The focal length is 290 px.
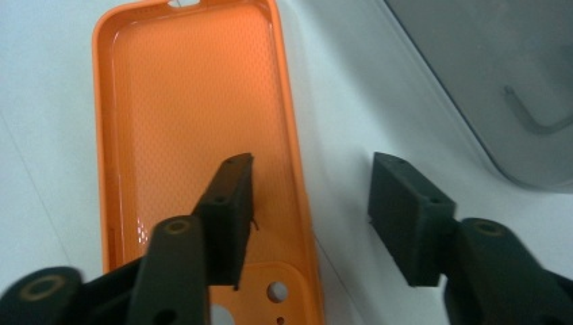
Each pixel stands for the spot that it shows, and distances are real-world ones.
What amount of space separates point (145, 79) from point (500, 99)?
0.456 ft

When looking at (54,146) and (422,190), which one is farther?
(54,146)

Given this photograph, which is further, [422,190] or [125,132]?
[125,132]

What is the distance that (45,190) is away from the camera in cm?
12.5

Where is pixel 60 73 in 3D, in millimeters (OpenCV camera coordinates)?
(-99, -39, 128)

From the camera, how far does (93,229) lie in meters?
0.122

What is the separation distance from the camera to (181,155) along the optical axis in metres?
0.117

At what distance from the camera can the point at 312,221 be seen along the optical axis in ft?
0.369

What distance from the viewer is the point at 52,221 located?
0.407 ft

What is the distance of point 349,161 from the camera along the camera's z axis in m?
0.113

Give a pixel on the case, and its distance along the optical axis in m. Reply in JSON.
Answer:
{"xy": [196, 114], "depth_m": 0.118}

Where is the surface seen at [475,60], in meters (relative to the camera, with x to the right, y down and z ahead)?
(0.072, -0.039, 0.110)

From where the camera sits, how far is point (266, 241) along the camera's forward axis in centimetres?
11.1

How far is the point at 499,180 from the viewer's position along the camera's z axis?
0.353ft

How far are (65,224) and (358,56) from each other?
0.461 ft

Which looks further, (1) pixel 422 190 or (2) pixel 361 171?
(2) pixel 361 171

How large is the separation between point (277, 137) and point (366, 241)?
52mm

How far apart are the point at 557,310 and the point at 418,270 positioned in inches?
1.09
